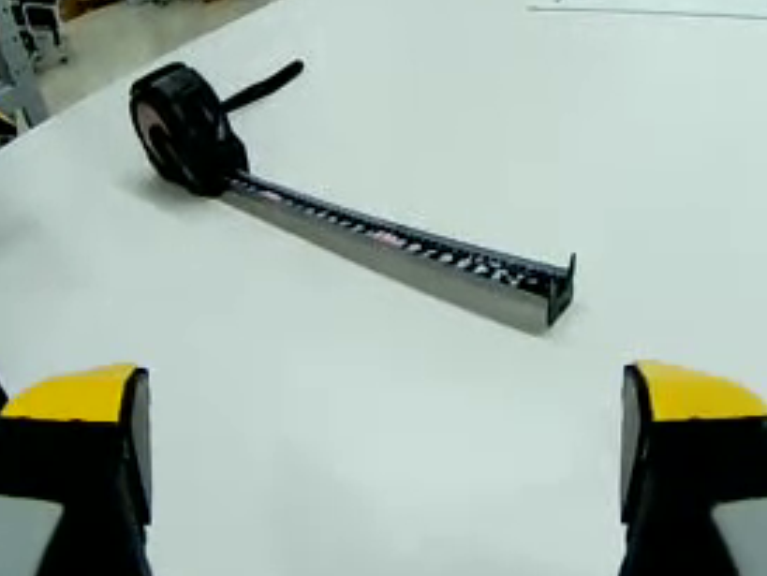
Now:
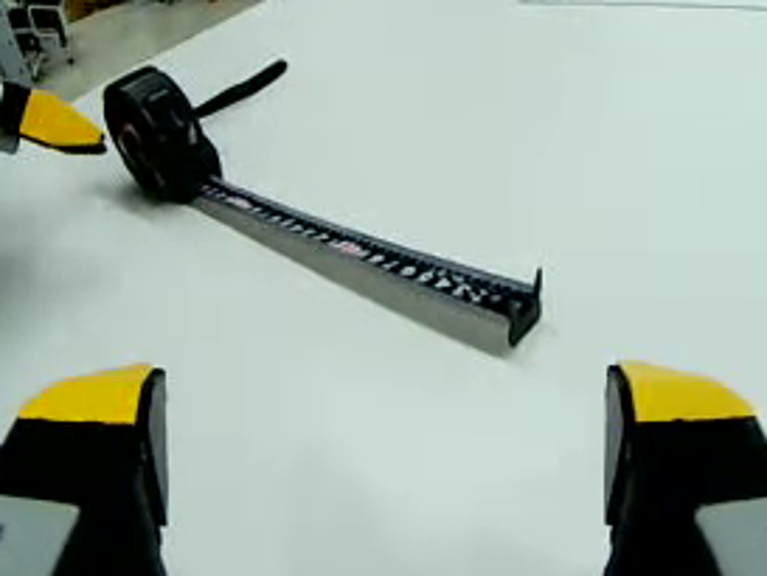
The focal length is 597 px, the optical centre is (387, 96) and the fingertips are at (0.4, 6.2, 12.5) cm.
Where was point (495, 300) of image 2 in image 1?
[532, 283]
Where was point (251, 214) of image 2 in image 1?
[283, 208]
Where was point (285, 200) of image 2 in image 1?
[314, 193]
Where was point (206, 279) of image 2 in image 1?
[238, 269]
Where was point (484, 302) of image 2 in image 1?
[522, 285]
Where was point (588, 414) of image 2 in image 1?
[607, 410]
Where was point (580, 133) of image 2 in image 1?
[596, 132]
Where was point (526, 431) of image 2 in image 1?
[556, 414]
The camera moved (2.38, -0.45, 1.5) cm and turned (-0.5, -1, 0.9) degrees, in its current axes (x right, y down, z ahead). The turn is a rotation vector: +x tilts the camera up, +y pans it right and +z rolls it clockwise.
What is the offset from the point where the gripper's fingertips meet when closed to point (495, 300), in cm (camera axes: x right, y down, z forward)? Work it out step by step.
Match in image 1: (532, 283)
Lens distortion: small
Without the rotation = (532, 283) rotated by (0.5, 1, -0.9) degrees = (546, 276)
Shift in x = 546 - 495 = 51 px
Pixels from centre = 546 - 387 = 159 px
Depth = (focal length * move right - pixels from centre * move ahead) / shift = (597 * 2.38 - 159 * 1.5) / 51 = (1420.86 - 238.5) / 51 = 1182.36 / 51 = 23.2 cm
Right of the camera: about 4.4 cm
Down from the camera: about 8.3 cm
Offset = (right, down, depth) - fingertips = (4.4, 8.3, 23.2) - (0.4, 6.2, 12.5) = (4.0, 2.1, 10.7) cm
Between the fingers? no
